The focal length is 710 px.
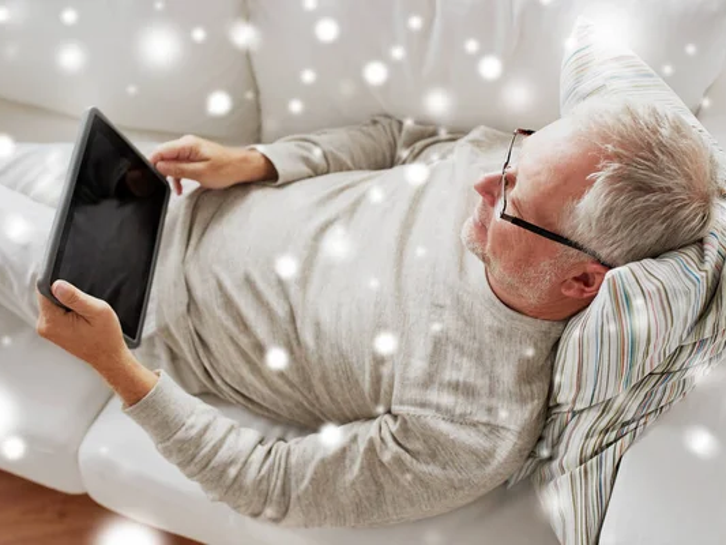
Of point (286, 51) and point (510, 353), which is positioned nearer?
point (510, 353)

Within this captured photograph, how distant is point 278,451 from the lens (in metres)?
1.00

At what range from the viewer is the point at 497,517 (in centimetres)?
103

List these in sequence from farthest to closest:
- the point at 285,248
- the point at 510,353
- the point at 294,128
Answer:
the point at 294,128
the point at 285,248
the point at 510,353

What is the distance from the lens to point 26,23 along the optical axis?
1299 mm

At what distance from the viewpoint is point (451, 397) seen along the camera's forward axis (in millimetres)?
966

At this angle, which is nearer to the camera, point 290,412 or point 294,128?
point 290,412

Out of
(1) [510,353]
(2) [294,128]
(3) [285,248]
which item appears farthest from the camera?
(2) [294,128]

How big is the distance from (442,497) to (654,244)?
429 millimetres

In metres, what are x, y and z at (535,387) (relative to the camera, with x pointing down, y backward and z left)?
(0.16, -0.96, -0.23)

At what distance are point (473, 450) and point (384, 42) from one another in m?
0.70

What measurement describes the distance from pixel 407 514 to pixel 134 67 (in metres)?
0.94

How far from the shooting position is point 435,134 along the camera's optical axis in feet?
4.30

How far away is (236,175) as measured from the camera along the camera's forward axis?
3.93 ft

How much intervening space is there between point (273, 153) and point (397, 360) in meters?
0.44

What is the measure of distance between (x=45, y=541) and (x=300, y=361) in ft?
2.61

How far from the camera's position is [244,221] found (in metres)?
1.19

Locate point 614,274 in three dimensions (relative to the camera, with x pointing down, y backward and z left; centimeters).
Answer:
(0, -81, -29)

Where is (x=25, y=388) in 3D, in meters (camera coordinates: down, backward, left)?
(0.20, -1.19, 0.58)

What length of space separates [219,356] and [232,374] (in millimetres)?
35

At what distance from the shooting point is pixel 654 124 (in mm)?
830

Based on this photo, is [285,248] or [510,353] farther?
[285,248]

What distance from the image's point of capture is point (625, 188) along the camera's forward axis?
0.81 meters
